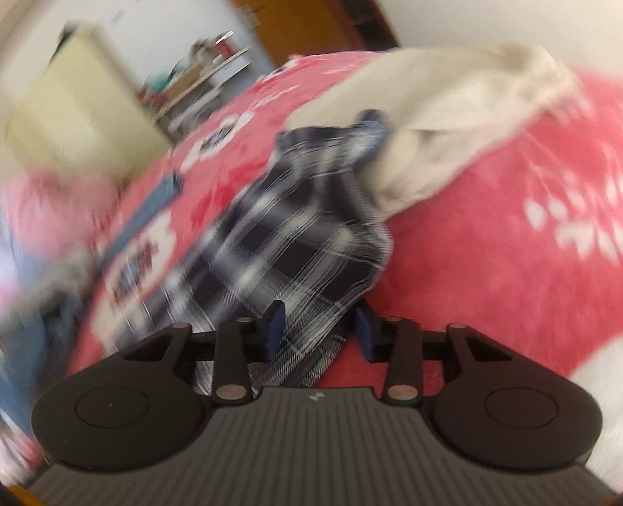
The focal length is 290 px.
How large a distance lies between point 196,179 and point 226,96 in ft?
5.402

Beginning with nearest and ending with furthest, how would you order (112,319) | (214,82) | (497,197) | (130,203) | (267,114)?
(497,197) → (112,319) → (267,114) → (130,203) → (214,82)

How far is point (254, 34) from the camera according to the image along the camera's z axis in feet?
5.195

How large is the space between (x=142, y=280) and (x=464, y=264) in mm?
358

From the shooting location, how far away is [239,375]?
0.206 feet

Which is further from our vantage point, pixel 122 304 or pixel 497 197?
pixel 122 304

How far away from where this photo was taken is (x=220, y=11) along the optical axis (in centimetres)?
162.4

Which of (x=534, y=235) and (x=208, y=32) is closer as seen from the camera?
(x=534, y=235)

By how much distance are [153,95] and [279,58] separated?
961 mm

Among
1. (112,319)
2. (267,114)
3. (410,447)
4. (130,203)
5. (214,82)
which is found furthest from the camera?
(214,82)

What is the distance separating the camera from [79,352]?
0.324m

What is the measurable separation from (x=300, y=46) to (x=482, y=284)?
7.205ft

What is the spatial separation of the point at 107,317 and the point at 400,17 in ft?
5.916

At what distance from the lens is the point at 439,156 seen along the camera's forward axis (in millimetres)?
149

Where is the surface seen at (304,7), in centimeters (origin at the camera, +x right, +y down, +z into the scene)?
(-9.9, -177.6, 165.8)

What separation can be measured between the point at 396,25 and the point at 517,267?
1781 mm

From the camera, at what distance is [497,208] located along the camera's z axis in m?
0.144

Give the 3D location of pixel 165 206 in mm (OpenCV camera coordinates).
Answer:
(-270, -65, 465)

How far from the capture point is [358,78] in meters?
0.277

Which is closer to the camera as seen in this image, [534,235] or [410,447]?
[410,447]

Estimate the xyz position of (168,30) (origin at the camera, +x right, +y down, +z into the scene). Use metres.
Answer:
(-1.160, -1.655, 1.583)

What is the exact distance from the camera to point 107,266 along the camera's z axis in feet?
1.537

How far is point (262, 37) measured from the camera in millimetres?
1593
